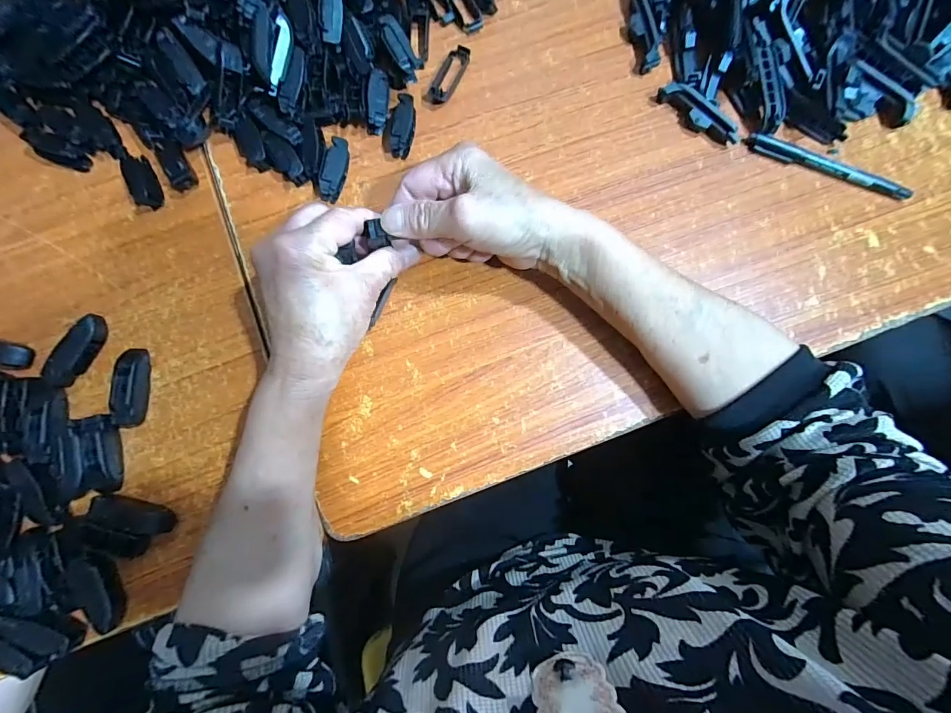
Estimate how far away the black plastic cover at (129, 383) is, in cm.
30.6
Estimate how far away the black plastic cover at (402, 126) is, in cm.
34.0
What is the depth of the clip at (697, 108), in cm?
34.7
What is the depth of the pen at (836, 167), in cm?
34.5
